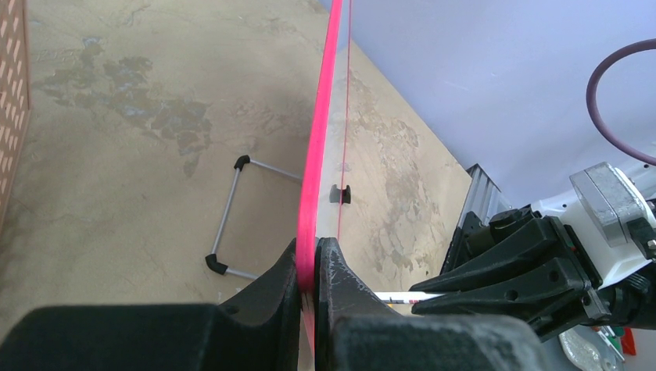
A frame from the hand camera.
the spot at pixel (588, 247) camera distance: 232 mm
the spot at pixel (249, 87) depth: 512 mm
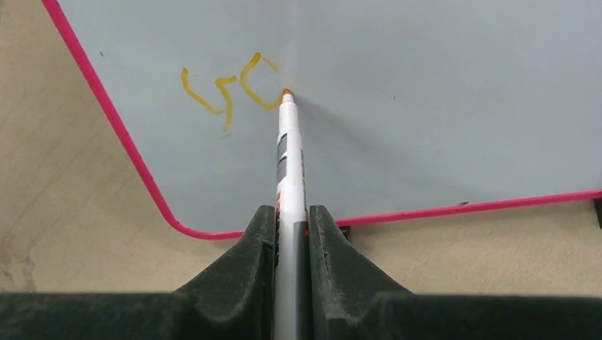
the spot at pixel (281, 104) camera distance: 194 mm
the spot at pixel (600, 44) depth: 190 mm
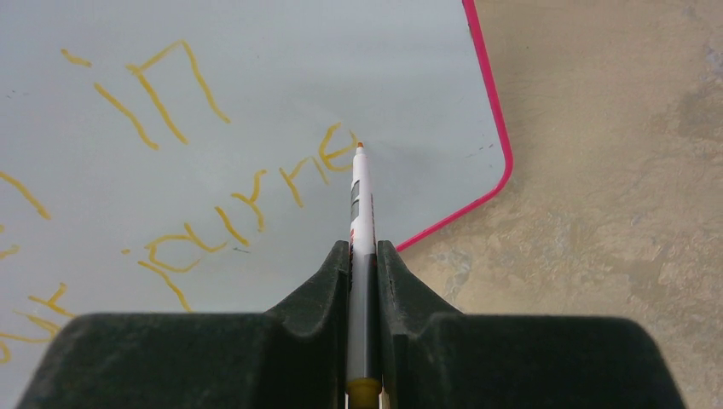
the spot at pixel (85, 98) camera distance: 172 mm
the spot at pixel (503, 106) depth: 307 mm
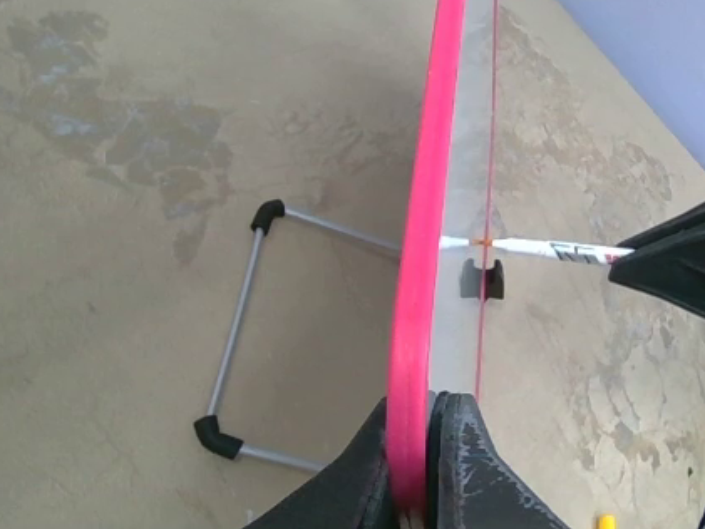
the spot at pixel (277, 193) camera distance: 461 mm
the spot at pixel (342, 114) depth: 526 mm
